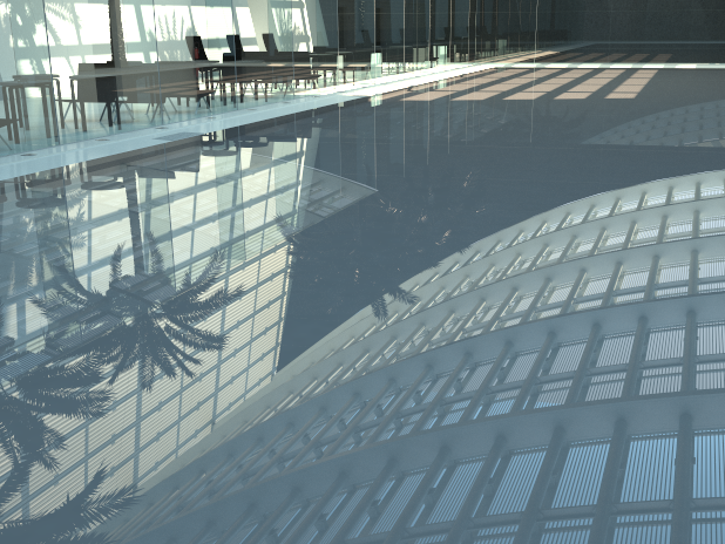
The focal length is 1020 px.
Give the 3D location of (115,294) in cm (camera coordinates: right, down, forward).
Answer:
(-149, 14, 623)

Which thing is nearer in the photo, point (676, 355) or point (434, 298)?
point (676, 355)

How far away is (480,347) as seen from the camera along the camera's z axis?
16.8 ft

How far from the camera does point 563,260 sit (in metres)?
7.02

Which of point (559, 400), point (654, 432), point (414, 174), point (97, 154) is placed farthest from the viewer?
point (97, 154)

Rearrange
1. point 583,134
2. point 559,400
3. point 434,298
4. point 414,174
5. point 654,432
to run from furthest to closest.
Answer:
point 583,134 > point 414,174 > point 434,298 > point 559,400 > point 654,432

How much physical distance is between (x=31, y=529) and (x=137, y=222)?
553 centimetres

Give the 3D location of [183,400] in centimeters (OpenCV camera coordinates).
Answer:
(-78, 56, 442)

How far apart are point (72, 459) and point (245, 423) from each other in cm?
71

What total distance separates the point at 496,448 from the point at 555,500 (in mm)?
477

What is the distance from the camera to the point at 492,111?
18.8 metres

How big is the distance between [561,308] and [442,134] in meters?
9.57

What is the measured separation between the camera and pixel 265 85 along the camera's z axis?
794 inches

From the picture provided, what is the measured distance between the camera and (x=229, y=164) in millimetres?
12070

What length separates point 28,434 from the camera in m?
4.05

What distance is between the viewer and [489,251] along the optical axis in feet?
24.0

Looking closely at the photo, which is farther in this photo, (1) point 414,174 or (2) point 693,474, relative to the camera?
(1) point 414,174

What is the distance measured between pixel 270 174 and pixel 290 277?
4.80 meters

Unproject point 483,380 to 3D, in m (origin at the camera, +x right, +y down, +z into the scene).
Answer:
(0.55, 0.49, 4.63)

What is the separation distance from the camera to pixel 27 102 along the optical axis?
514 inches

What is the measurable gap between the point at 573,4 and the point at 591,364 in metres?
34.3

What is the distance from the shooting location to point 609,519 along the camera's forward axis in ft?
10.7

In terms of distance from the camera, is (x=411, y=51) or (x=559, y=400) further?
(x=411, y=51)
